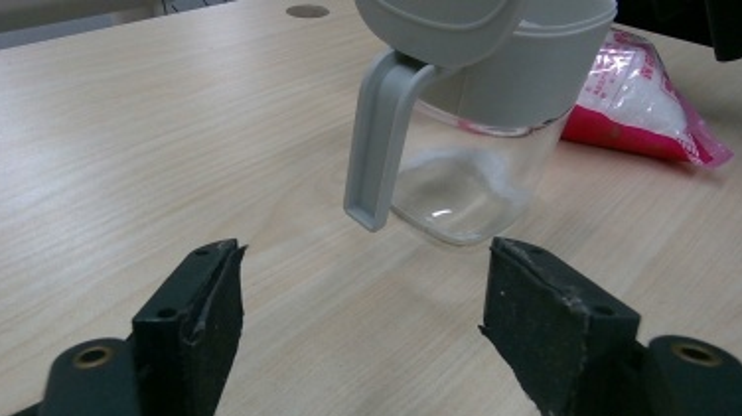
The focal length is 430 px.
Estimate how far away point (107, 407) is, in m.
0.056
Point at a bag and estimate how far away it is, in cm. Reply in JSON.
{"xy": [646, 103], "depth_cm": 26.2}
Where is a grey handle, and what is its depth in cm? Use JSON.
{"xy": [371, 148], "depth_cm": 17.0}
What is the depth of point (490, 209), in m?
0.233
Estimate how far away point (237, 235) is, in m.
0.216
